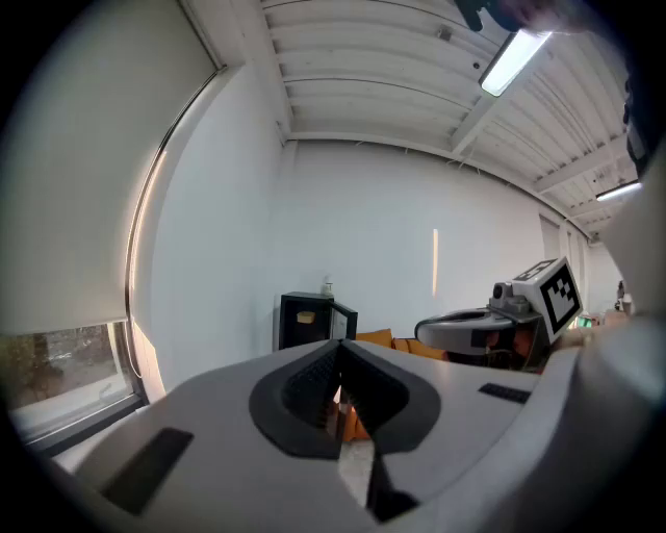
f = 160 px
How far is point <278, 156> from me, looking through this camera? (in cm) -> Maybe 146.9 cm.
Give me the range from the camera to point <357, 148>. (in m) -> Roughly 1.572 m from the viewpoint.
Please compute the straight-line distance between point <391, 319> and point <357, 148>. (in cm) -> They're about 190.6 cm apart.
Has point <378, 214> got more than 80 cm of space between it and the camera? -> Yep.
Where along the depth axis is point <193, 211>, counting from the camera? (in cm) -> 60.3 cm.
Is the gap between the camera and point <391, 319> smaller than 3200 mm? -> Yep.
